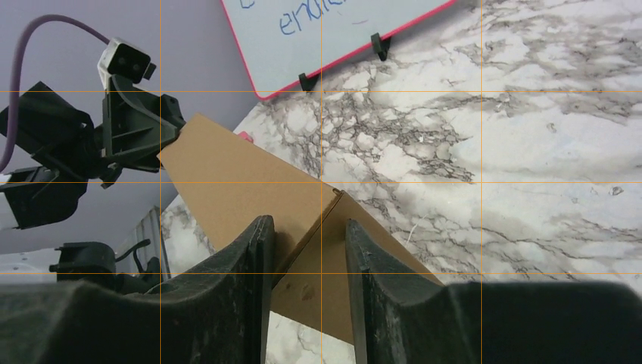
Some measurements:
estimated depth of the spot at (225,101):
29.8 inches
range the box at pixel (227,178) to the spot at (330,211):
3.6 inches
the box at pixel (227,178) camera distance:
8.2 inches
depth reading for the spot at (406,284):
2.9 inches
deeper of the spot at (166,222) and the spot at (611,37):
the spot at (166,222)
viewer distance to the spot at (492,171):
11.9 inches
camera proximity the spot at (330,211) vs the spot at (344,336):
the spot at (330,211)
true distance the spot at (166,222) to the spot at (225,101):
11.8 inches
